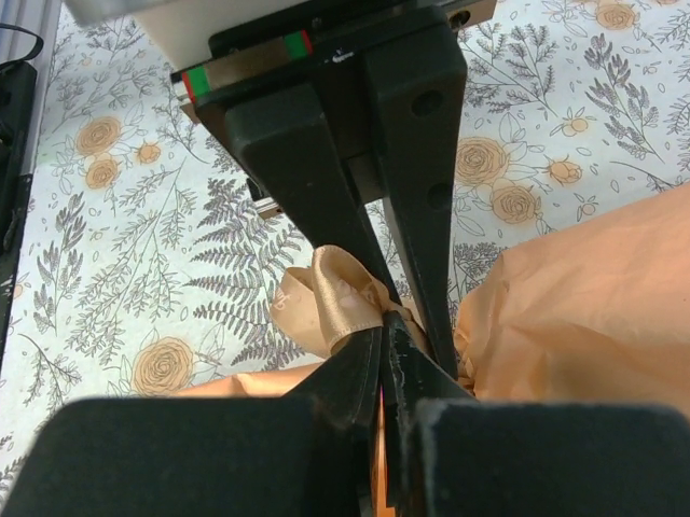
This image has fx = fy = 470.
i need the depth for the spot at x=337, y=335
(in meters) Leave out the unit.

0.124

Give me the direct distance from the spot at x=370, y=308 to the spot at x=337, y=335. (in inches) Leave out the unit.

0.6

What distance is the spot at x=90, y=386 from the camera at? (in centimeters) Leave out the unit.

30.0

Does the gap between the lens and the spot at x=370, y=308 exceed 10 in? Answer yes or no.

no

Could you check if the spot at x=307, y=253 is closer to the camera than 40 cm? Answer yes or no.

yes

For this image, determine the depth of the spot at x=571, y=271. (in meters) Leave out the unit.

0.174

